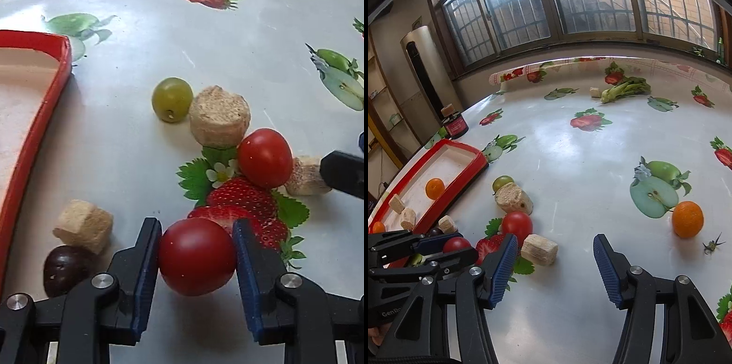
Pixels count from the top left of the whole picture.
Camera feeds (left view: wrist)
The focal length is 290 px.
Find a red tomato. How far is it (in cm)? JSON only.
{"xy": [197, 256], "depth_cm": 10.0}
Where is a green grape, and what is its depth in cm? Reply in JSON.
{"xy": [172, 99], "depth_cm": 16.7}
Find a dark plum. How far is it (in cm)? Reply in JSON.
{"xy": [65, 268], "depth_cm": 10.1}
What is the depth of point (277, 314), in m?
0.069
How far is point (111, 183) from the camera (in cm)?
15.1
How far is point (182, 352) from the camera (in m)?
0.110
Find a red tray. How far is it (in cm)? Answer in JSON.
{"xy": [22, 172], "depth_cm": 12.0}
